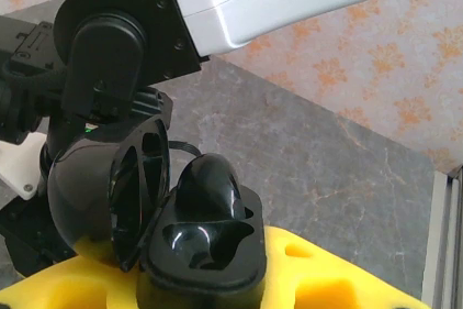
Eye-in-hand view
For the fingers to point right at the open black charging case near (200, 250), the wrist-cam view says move up.
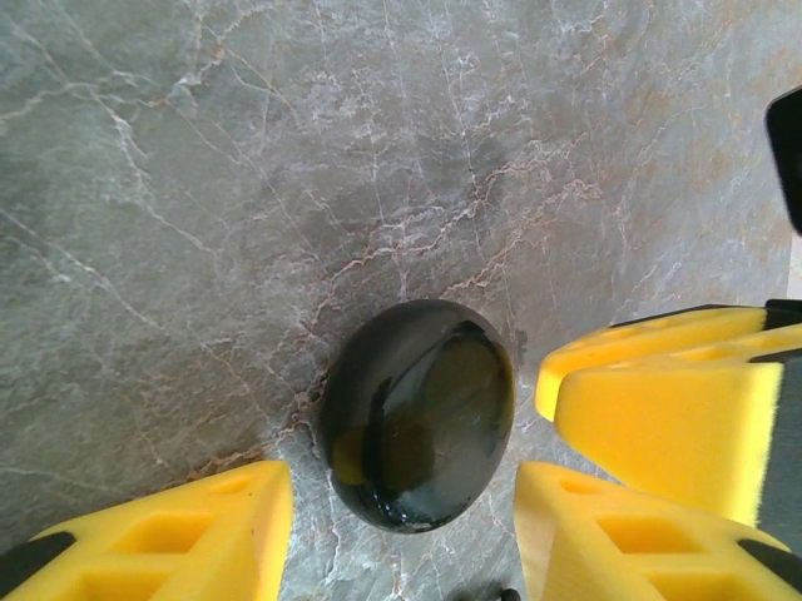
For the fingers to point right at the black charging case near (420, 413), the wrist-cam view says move up.
